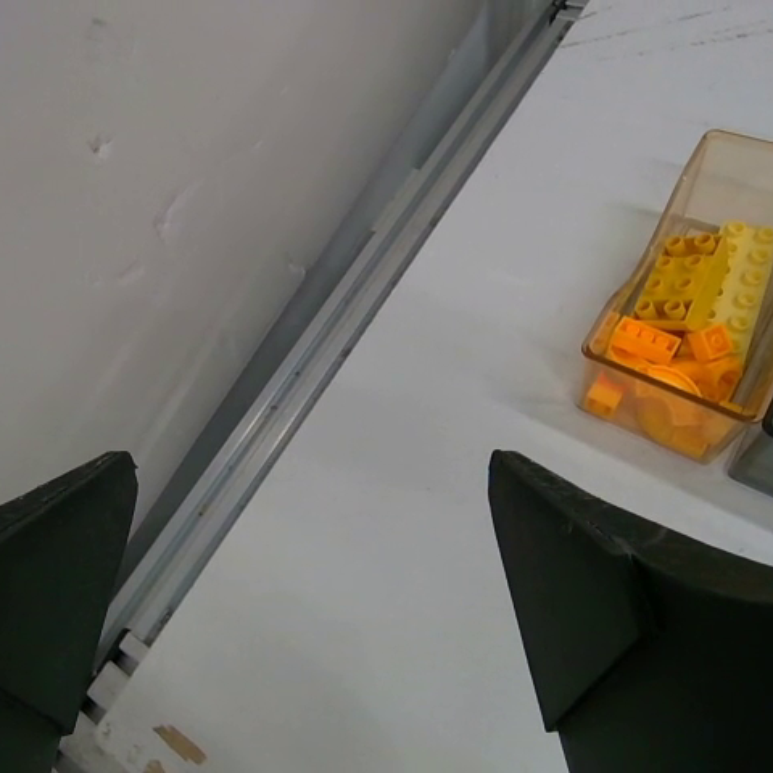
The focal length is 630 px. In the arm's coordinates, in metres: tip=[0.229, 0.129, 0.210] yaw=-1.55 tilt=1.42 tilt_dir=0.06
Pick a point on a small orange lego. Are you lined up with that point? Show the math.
Small orange lego: pixel (710, 342)
Where the gripper would land if it went straight down: (407, 621)
Gap right in the image ≈ 0.172 m
Gap up in the image ≈ 0.127 m
Image right, in the arm's axes = (cos(yaw), sin(yaw)) = (cos(-1.55), sin(-1.55)) = (0.021, -1.000)
Image up, in the arm's axes = (-sin(yaw), cos(yaw)) = (1.000, 0.021)
Move = gap right * image right + gap up * image up = 0.172 * (0.021, -1.000) + 0.127 * (1.000, 0.021) = (0.131, -0.169) m
Target = tip + move = (0.229, 0.129) + (0.131, -0.169) = (0.360, -0.040) m
Distance to move = sqrt(0.131^2 + (-0.169)^2) = 0.214 m
Lined up (within 0.02 m)? 0.214 >= 0.02, so no
